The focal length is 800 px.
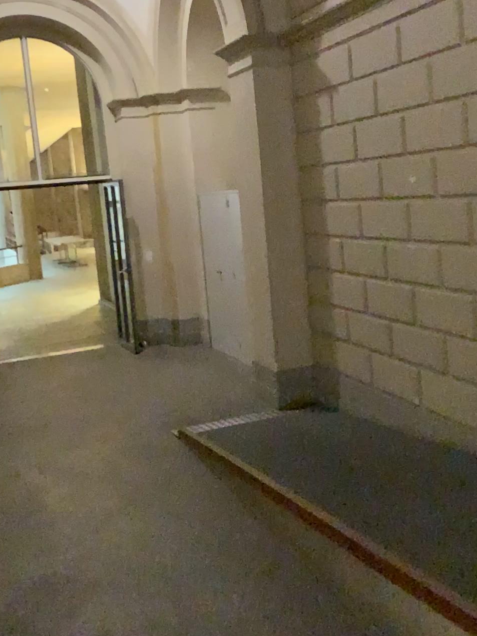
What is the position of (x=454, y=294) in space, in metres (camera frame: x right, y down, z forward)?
(1.32, -0.15, 4.86)

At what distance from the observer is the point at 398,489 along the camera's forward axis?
4323mm

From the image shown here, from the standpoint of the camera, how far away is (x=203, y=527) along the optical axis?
4623 millimetres

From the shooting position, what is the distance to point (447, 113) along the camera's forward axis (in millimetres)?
4600

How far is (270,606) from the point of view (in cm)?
375

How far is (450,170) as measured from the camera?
183 inches

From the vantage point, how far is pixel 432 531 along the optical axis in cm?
370

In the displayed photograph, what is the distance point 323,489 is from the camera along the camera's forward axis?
15.0 ft

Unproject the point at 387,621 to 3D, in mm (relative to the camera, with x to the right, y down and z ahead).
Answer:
(613, 1244, 3369)

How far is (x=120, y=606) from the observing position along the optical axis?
3862 millimetres

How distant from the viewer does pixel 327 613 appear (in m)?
3.65

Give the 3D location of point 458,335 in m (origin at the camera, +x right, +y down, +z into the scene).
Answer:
(1.35, 0.11, 4.89)
